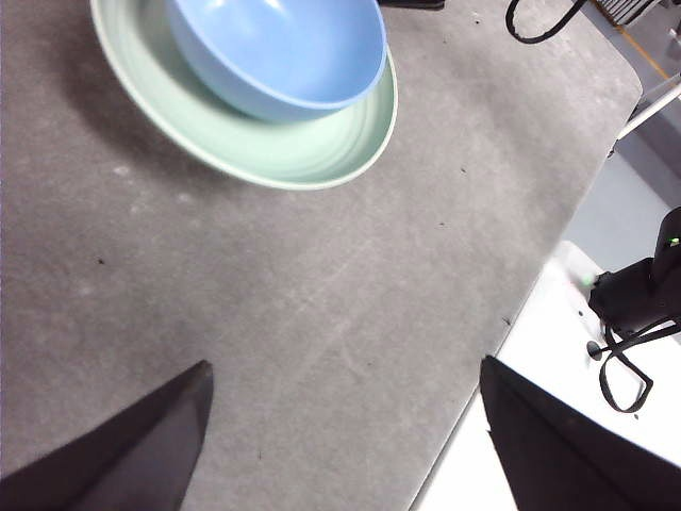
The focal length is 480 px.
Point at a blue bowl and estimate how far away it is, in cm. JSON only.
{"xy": [287, 61], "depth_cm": 38.4}
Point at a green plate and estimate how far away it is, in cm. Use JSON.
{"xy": [320, 153], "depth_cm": 38.0}
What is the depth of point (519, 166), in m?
0.552
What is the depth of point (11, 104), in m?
0.316
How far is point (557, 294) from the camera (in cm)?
48.6
